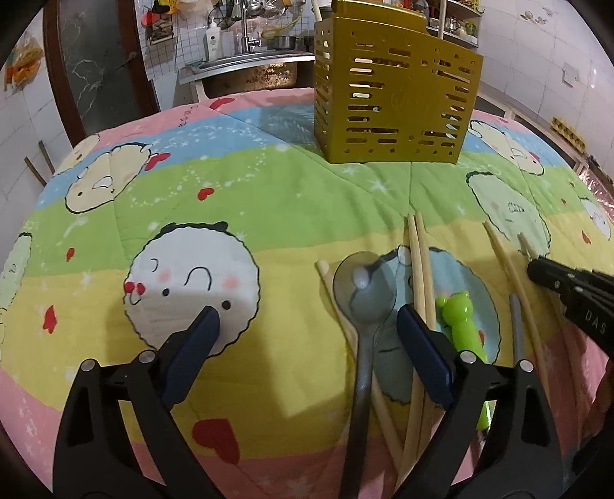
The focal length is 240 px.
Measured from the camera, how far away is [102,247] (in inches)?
5.43

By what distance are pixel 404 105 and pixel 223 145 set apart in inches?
6.98

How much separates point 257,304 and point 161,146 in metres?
0.24

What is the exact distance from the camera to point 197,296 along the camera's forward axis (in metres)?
0.12

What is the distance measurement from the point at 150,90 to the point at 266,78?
2.475ft

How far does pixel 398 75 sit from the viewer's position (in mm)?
143

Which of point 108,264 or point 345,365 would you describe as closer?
point 345,365

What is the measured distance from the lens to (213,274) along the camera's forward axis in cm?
13.1

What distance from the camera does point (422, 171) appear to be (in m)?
0.19

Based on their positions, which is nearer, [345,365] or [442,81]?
[345,365]

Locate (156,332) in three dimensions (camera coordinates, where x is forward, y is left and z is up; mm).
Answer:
(106, 84, -49)

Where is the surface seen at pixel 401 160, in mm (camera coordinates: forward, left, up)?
(207, -91, 81)

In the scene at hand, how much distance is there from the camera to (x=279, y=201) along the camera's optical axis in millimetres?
168

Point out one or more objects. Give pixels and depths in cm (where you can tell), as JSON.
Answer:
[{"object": "sink", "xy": [250, 73], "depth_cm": 77.7}, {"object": "gold slotted utensil holder", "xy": [391, 99], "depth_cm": 16.0}, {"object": "thin grey utensil", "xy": [518, 329]}, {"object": "green frog-handled utensil", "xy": [458, 322], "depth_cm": 10.2}, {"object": "metal spoon", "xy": [364, 288], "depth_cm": 12.6}]

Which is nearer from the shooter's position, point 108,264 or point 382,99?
point 108,264

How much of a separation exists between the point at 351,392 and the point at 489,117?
539 mm

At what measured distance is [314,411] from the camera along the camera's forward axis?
87 mm

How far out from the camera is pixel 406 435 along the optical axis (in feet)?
0.24
